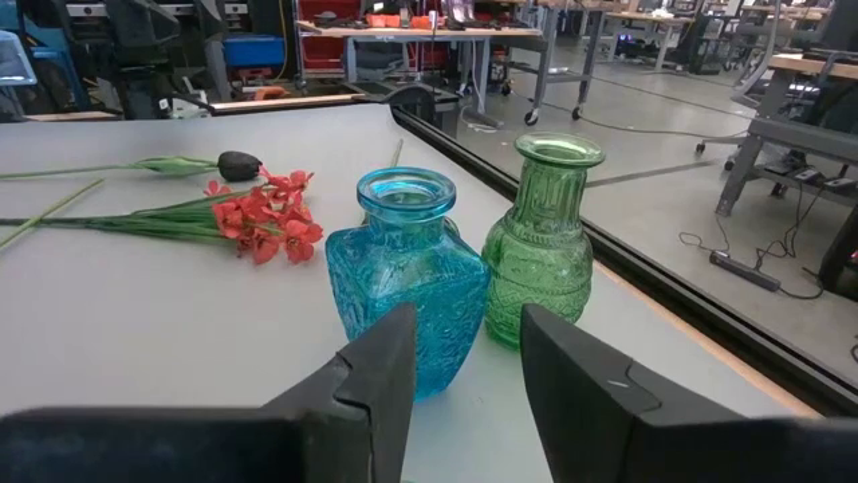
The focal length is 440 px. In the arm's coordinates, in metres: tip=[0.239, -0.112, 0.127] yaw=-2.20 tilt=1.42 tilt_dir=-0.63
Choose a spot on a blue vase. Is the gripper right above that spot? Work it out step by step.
Blue vase: at (400, 259)
Going straight down, the gripper lands: below the picture
Error right in the picture ≈ -0.024 m
Error up in the picture ≈ 0.083 m
Picture right, in the arm's axes = (cos(yaw), sin(yaw)) = (cos(-2.20), sin(-2.20)) = (-0.589, -0.808)
Picture up, in the arm's axes = (-sin(yaw), cos(yaw)) = (0.808, -0.589)
Move = error right × picture right + error up × picture up = -0.024 × (-0.589, -0.808) + 0.083 × (0.808, -0.589) = (0.081, -0.029) m
New position = tip + move = (0.239, -0.112) + (0.081, -0.029) = (0.320, -0.141) m
Length of the move = √(0.081² + (-0.029)²) = 0.086 m
Lined up (within 0.02 m)? 0.086 ≥ 0.02, so no
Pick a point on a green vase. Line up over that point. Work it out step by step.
Green vase: at (538, 252)
Going straight down, the gripper lands: below the picture
Error right in the picture ≈ 0.052 m
Error up in the picture ≈ 0.132 m
Picture right, in the arm's axes = (cos(yaw), sin(yaw)) = (cos(-2.20), sin(-2.20)) = (-0.589, -0.808)
Picture up, in the arm's axes = (-sin(yaw), cos(yaw)) = (0.808, -0.589)
Move = error right × picture right + error up × picture up = 0.052 × (-0.589, -0.808) + 0.132 × (0.808, -0.589) = (0.076, -0.120) m
New position = tip + move = (0.239, -0.112) + (0.076, -0.120) = (0.315, -0.232) m
Length of the move = √(0.076² + (-0.120)²) = 0.142 m
Lined up before the move (within 0.02 m)? 0.142 ≥ 0.02, so no
